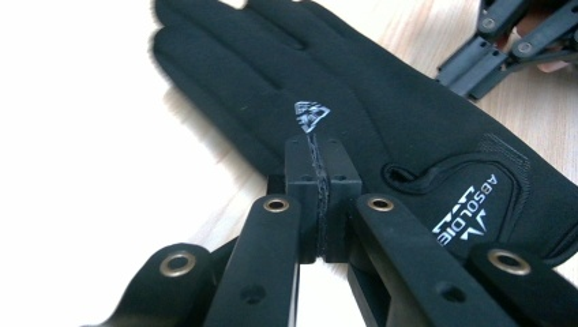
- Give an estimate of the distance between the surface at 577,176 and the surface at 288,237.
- Around 8.7 in.
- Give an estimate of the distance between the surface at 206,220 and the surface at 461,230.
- Around 3.9 in.
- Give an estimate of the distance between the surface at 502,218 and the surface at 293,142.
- Around 3.6 in.
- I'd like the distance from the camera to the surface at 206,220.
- That's 4.9 in.
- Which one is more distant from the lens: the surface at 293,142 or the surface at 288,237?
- It's the surface at 293,142.
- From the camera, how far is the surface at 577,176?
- Around 7.4 in.
